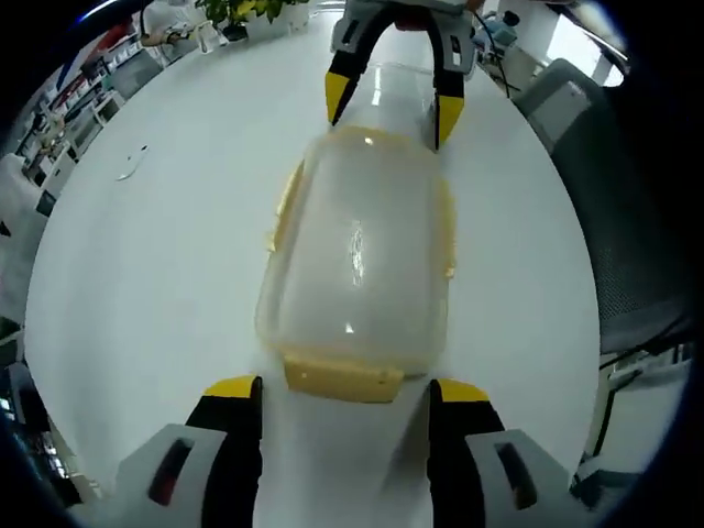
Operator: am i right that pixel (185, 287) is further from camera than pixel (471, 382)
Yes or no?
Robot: Yes
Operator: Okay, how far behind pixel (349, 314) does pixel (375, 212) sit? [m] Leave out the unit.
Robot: 0.02
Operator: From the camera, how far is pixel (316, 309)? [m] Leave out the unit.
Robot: 0.14
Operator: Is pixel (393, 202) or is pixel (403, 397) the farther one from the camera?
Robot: pixel (393, 202)
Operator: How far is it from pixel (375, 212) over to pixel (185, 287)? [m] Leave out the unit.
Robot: 0.15
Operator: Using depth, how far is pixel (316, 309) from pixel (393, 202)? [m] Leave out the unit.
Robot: 0.09
